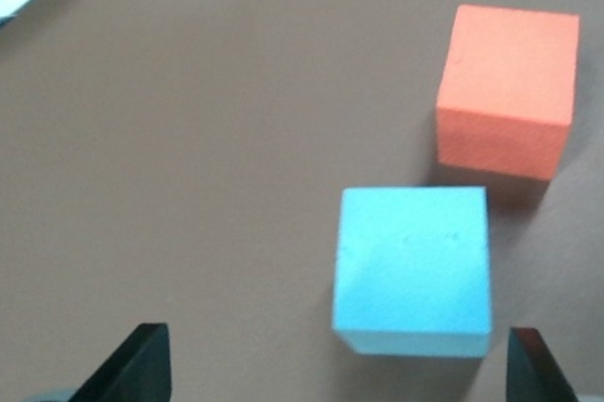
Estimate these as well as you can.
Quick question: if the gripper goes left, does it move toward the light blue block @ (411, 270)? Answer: no
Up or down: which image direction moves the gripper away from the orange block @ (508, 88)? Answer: down
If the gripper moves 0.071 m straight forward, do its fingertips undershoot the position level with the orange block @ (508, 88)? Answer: yes
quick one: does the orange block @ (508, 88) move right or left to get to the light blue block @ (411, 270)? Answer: left
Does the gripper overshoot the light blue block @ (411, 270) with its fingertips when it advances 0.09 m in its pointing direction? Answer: yes
